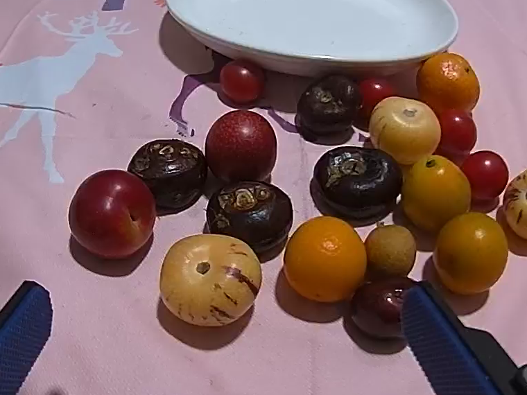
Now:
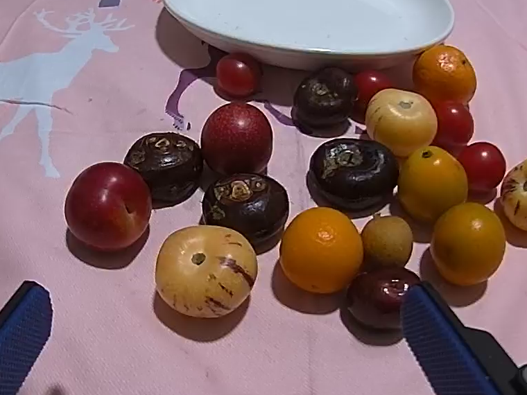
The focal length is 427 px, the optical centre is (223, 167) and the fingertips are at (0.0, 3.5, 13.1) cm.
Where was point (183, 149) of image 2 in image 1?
[187, 156]
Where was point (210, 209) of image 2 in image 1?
[214, 217]
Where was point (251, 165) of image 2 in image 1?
[255, 173]
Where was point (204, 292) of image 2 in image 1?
[209, 301]
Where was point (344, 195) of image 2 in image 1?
[348, 203]
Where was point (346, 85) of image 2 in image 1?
[350, 93]
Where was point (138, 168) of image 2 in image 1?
[142, 175]
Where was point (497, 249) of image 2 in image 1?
[499, 258]
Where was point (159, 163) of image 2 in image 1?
[163, 170]
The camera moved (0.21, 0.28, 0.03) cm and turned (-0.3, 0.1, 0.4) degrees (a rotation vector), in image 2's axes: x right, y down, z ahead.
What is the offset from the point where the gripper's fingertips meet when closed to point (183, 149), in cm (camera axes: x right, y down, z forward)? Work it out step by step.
Match in image 1: (187, 156)
Lens distortion: small
Without the rotation = (187, 156) rotated by (0.3, -0.1, -0.4) degrees = (186, 154)
Shift in y = 154 − 149 = 5 px, too small to triangulate
Estimated depth ≈ 22.1 cm
Right of the camera = (x − centre x) × depth / focal length = (183 − 223) × 22.1 / 427 = -2.1 cm
Down from the camera = (y − centre y) × depth / focal length = (149 − 167) × 22.1 / 427 = -0.9 cm
From the fingertips = (right, down, depth) − fingertips = (-2.1, -0.9, 22.1) − (0.0, 3.5, 13.1) = (-2.1, -4.4, 9.0) cm
Between the fingers? no
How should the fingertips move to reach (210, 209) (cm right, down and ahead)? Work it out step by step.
Match in image 1: (214, 217)
Lens distortion: small
Without the rotation = (214, 217) rotated by (0.3, -0.1, -0.4) degrees = (214, 215)
Shift in y = 215 − 209 = 6 px, too small to triangulate
Estimated depth ≈ 19.6 cm
Right of the camera = (x − centre x) × depth / focal length = (210 − 223) × 19.6 / 427 = -0.6 cm
Down from the camera = (y − centre y) × depth / focal length = (209 − 167) × 19.6 / 427 = 1.9 cm
From the fingertips = (right, down, depth) − fingertips = (-0.6, 1.9, 19.6) − (0.0, 3.5, 13.1) = (-0.6, -1.6, 6.5) cm
Between the fingers? no
